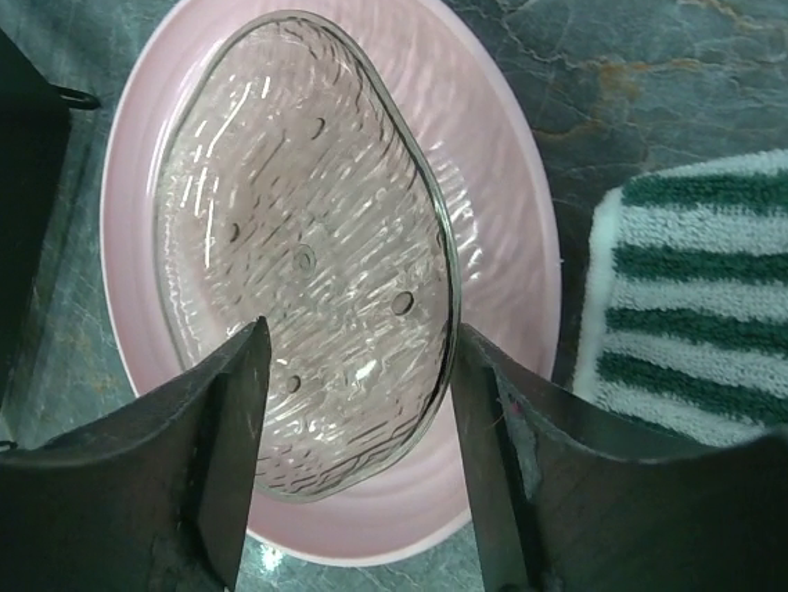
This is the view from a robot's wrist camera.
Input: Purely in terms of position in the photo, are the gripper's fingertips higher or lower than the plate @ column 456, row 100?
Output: Lower
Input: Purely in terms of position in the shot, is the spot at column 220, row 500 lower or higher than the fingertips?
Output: Lower
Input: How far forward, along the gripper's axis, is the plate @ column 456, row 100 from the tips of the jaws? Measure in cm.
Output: Approximately 4.1 centimetres
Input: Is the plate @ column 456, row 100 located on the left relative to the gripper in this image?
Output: Nope
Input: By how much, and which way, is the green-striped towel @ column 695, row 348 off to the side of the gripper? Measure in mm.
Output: Right 77 millimetres
